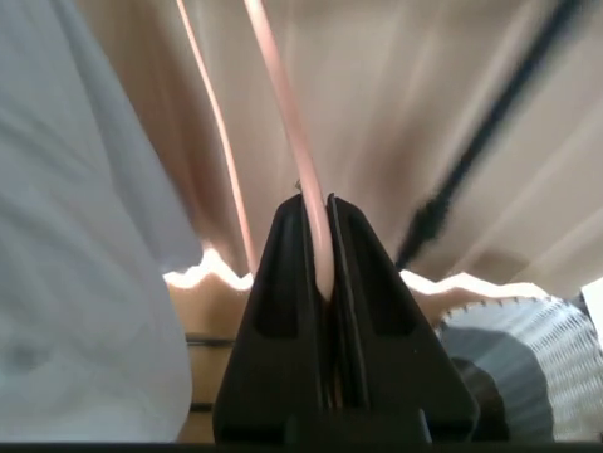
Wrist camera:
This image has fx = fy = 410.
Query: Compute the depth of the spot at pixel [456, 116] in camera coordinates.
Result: 61.8cm
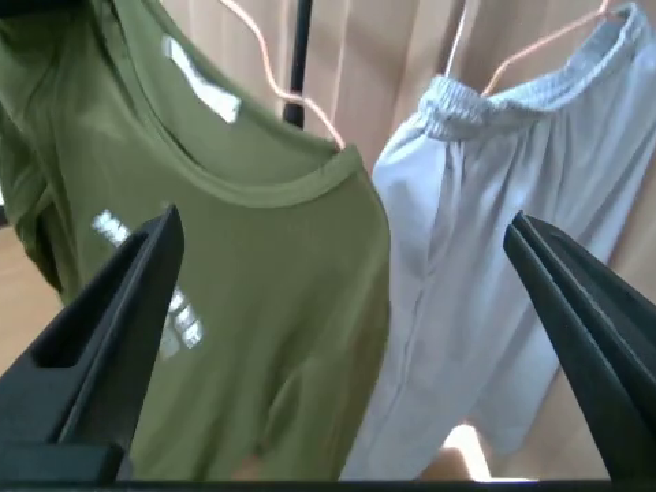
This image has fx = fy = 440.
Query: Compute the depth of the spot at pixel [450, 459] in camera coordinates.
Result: 101.2cm
